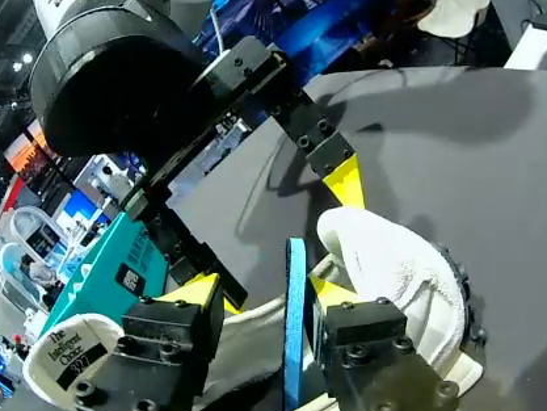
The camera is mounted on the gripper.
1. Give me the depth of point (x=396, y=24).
around 266.6 centimeters
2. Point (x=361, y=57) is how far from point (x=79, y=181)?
around 640.4 centimeters
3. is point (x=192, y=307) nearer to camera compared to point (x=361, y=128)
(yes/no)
yes
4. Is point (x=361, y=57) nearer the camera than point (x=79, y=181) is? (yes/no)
yes
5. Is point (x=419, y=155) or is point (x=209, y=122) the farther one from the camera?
point (x=419, y=155)
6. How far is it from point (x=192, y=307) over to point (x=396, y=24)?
around 376.7 centimeters
